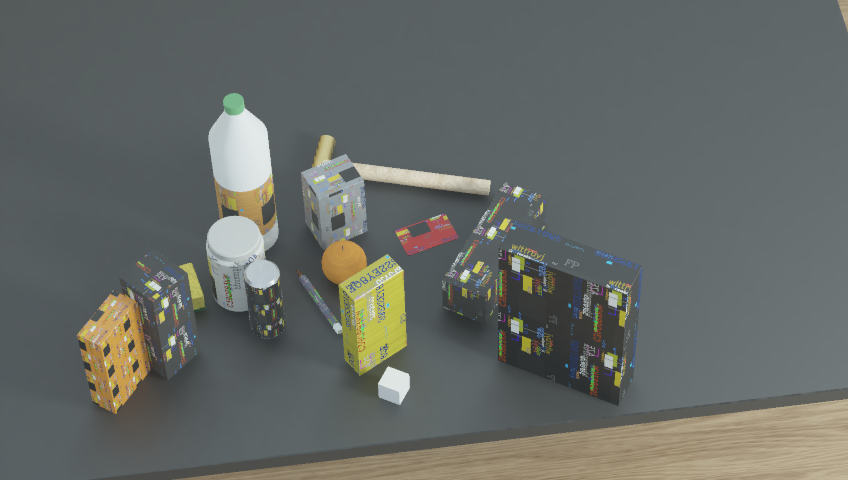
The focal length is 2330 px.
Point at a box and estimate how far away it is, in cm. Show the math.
Pixel: (481, 252)
Edge pixels: (457, 312), (530, 191)
Size in the image = √((530 - 457)² + (312 - 191)²) = 141 px
Physical size ≈ 22.6 cm
Distance = focal length · physical size / size in the image = 2330 · 22.6 / 141 = 373.5 cm
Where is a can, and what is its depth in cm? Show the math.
Pixel: (264, 298)
Edge pixels: (247, 301), (282, 297)
Size in the image = √((282 - 247)² + (301 - 297)²) = 35 px
Physical size ≈ 5.3 cm
Distance = focal length · physical size / size in the image = 2330 · 5.3 / 35 = 352.8 cm
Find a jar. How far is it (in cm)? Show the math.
Pixel: (232, 259)
Edge pixels: (230, 216), (244, 310)
Size in the image = √((244 - 230)² + (310 - 216)²) = 95 px
Physical size ≈ 15.1 cm
Distance = focal length · physical size / size in the image = 2330 · 15.1 / 95 = 370.3 cm
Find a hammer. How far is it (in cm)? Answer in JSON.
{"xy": [404, 174], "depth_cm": 368.9}
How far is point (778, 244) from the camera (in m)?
3.618
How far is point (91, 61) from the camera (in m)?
3.888
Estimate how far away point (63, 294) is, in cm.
358.8
